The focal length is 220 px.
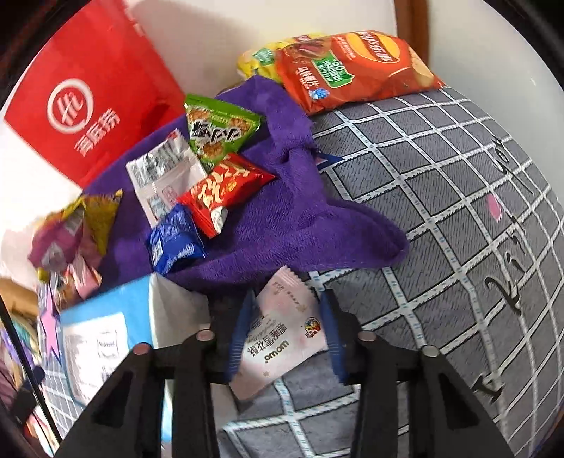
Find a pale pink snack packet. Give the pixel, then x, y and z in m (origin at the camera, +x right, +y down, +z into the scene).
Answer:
(282, 333), at (-0.002, 0.045, 0.097)

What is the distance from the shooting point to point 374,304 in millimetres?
114

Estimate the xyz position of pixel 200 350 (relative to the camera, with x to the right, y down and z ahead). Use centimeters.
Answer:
(-3.1, 4.0, 6.7)

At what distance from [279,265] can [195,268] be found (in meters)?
0.047

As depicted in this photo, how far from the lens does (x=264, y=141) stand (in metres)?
0.180

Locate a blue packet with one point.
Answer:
(175, 241)

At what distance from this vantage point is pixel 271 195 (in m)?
0.158

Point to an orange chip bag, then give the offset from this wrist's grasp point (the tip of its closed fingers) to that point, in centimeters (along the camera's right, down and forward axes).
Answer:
(356, 67), offset (7.1, -21.2, 3.1)

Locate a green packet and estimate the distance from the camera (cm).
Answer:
(217, 132), 16.2 cm

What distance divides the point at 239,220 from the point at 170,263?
0.059 m

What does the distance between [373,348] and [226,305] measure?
0.321ft

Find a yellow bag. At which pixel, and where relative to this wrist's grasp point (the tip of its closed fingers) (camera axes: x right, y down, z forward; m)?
[261, 60], offset (-0.032, -0.262, 0.074)

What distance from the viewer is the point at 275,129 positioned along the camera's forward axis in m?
0.147

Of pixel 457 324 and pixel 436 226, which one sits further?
pixel 436 226

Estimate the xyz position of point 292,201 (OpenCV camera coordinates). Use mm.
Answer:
(5, -27, 153)

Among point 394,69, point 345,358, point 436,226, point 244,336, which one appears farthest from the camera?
point 394,69

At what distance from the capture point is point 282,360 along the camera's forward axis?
94 millimetres

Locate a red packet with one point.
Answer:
(224,192)

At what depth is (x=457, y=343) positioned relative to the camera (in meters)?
0.087

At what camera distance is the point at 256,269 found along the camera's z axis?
0.364 feet

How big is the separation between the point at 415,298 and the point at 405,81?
227 millimetres

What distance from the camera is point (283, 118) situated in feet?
0.479

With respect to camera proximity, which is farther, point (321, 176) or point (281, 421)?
point (321, 176)
